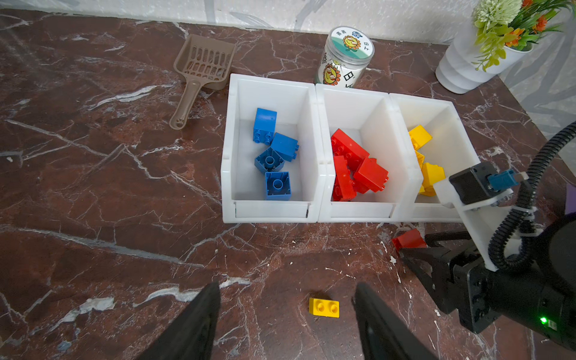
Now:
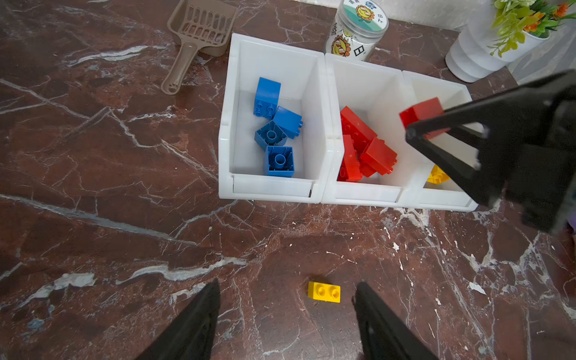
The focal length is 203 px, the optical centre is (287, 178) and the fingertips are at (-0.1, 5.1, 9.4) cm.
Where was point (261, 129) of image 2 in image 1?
[260, 155]
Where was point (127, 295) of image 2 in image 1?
[143, 317]
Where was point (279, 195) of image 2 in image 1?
[278, 217]
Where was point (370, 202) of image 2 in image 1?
[365, 219]
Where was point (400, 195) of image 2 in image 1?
[393, 211]
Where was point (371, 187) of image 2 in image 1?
[365, 205]
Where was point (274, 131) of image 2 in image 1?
[272, 157]
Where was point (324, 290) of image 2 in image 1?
[323, 306]
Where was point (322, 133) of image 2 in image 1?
[314, 158]
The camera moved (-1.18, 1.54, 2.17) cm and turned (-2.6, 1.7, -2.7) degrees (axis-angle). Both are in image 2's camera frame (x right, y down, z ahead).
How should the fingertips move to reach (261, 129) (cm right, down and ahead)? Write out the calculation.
In image 1: (260, 155)
Lens distortion: small, but non-square pixels can throw off triangulation
Depth by eye ≈ 27.1 cm
Right of the camera ≈ -3.4 cm
Down from the camera ≈ -6.1 cm
From the fingertips = (right, down, depth) − fingertips = (-3.4, -6.1, 27.1) − (-0.1, 5.1, 9.4) = (-3.3, -11.2, 17.7) cm
Between the fingers? no
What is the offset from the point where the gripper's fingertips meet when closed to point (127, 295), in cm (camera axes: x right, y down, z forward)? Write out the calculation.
In image 1: (143, 317)
Lens distortion: small
Without the rotation = (143, 317) rotated by (2.6, -1.7, 2.7) degrees = (132, 300)
Disparity in x = 132 − 127 = 5 px, too small to triangulate
Depth by eye ≈ 19.9 cm
Right of the camera ≈ -15.7 cm
Down from the camera ≈ 10.8 cm
From the fingertips = (right, down, depth) − fingertips = (-15.7, 10.8, 19.9) − (-0.1, 5.1, 9.4) = (-15.6, 5.7, 10.5) cm
Between the fingers? no
